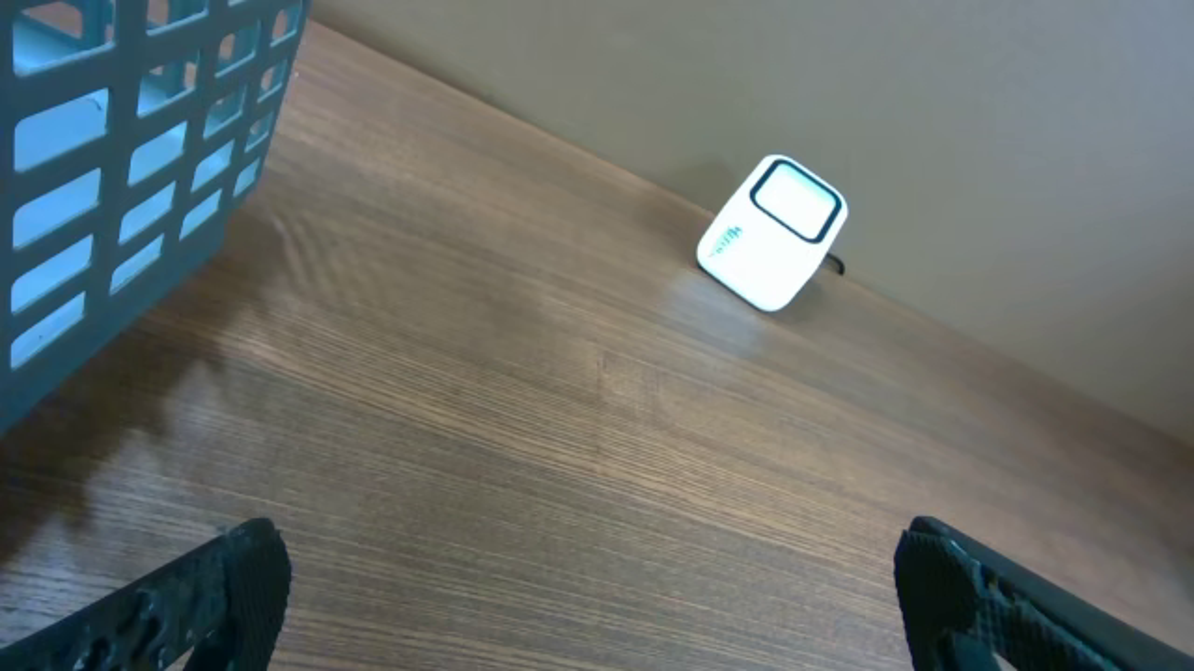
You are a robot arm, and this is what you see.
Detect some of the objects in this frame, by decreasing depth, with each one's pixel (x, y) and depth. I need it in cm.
1. white electronic device: [782, 222], 49.6 cm
2. blue plastic basket: [131, 131], 15.4 cm

